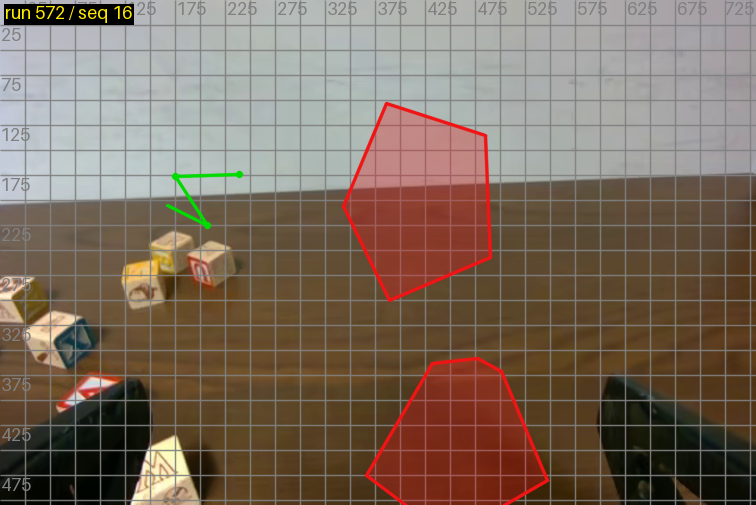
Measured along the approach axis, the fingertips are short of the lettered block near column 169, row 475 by 9.4 centimetres.
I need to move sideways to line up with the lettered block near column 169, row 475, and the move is 10.4 centimetres to the left.
